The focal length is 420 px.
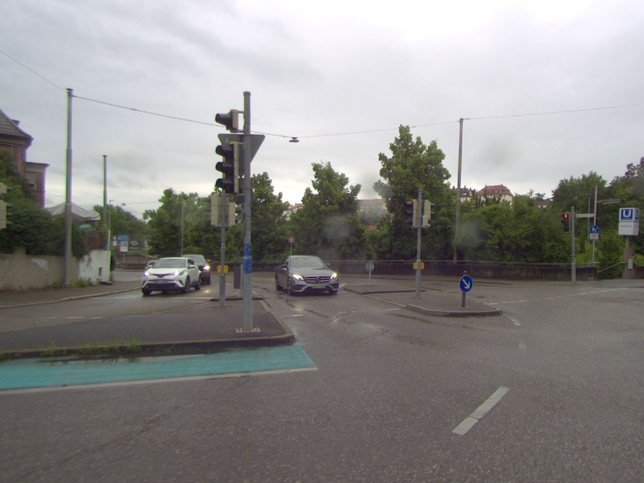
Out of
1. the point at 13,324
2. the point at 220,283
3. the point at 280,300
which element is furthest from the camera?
the point at 280,300

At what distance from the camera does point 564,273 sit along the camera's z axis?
2156 centimetres

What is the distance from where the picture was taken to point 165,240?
5532 centimetres

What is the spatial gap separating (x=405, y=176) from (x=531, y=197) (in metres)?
7.66

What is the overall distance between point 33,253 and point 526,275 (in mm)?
22904

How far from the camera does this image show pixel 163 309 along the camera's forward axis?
1110 centimetres

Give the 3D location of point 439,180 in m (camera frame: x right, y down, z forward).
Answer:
(7.80, -3.86, 27.51)

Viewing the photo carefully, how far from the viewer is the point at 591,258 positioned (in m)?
25.2

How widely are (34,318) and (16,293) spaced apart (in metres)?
7.53

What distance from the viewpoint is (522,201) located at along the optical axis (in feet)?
76.9

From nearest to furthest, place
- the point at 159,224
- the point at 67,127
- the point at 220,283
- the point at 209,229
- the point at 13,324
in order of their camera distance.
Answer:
the point at 13,324 < the point at 220,283 < the point at 67,127 < the point at 209,229 < the point at 159,224

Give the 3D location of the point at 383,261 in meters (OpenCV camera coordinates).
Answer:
(4.43, 1.34, 29.71)

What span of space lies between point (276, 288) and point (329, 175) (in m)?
22.3

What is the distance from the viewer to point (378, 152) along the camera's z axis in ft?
98.3

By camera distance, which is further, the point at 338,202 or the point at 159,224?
the point at 159,224

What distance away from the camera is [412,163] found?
95.8 feet

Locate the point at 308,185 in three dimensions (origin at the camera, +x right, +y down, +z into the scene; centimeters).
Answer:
(-115, -460, 3587)

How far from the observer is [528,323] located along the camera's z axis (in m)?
7.87

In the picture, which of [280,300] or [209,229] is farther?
[209,229]

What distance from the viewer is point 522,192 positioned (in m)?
24.0

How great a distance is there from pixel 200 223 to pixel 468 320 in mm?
44515

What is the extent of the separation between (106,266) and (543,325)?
26.2 metres

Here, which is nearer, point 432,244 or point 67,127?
point 67,127
